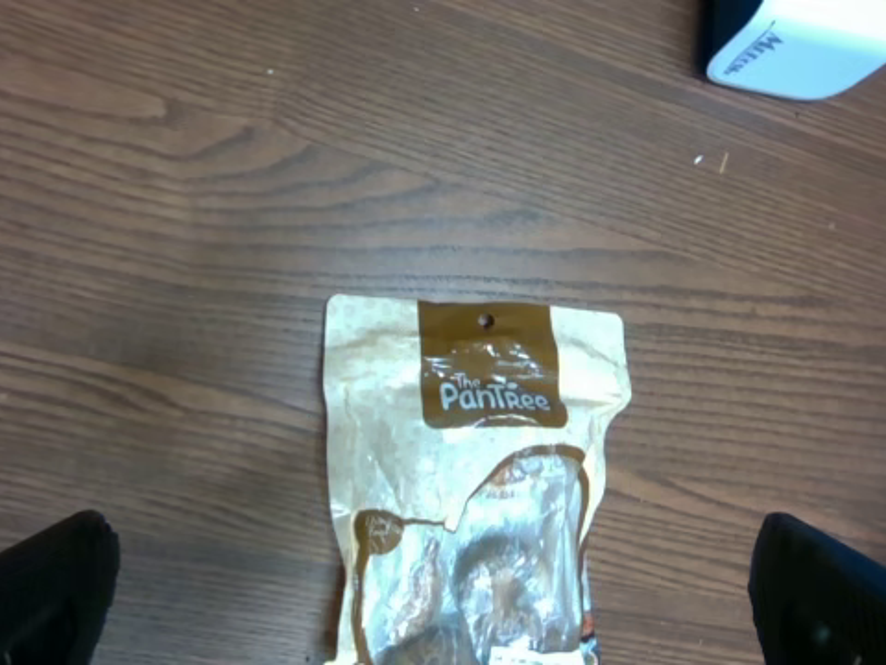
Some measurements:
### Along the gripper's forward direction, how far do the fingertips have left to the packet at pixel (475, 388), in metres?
0.183 metres or so.

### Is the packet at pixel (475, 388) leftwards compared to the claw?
No

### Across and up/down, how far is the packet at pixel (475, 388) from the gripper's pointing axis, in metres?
Move 0.024 metres to the right and 0.082 metres down.

